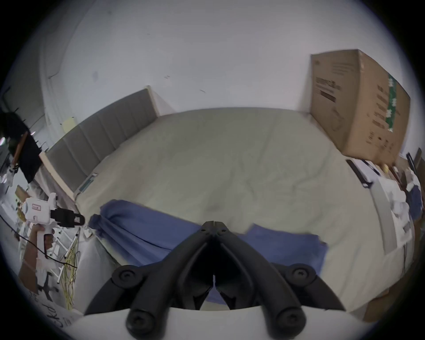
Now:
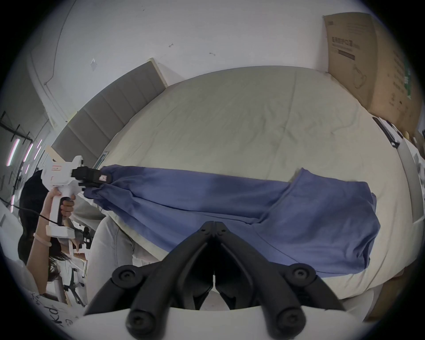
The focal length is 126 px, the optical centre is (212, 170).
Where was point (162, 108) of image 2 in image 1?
[150, 142]
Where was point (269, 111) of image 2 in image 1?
[240, 164]
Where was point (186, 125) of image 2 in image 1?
[169, 168]
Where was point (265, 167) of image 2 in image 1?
[225, 219]
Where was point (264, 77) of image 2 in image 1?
[246, 122]
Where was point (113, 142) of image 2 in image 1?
[102, 165]
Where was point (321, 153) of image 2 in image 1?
[277, 208]
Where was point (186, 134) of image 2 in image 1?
[167, 179]
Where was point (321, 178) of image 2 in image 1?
[271, 231]
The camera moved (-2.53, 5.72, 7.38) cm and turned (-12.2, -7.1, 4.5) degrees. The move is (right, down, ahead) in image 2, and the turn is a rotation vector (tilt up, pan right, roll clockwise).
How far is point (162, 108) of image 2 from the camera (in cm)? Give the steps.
Same point in image 1: (150, 142)
Lens distortion: too large to triangulate
Depth ~ 63.6 cm
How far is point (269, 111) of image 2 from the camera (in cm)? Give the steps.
Same point in image 1: (240, 164)
Lens distortion: too large to triangulate
Depth ~ 32.4 cm
